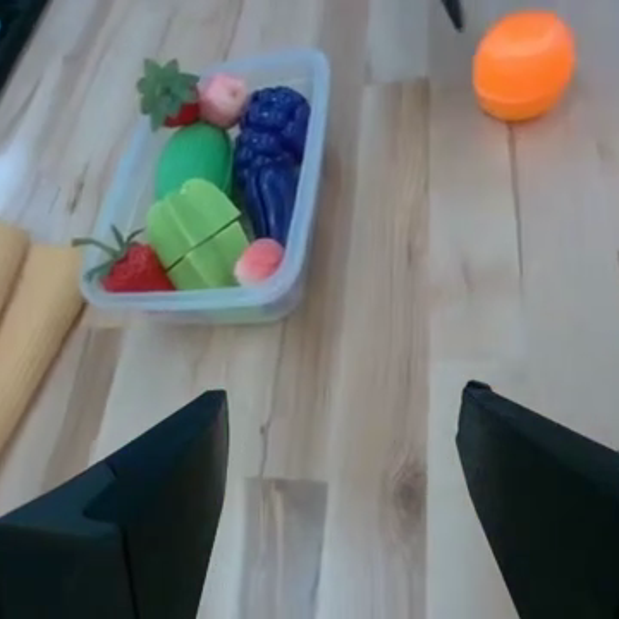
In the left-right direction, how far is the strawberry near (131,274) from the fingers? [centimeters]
left: 9 cm
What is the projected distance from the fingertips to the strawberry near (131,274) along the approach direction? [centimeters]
17 cm
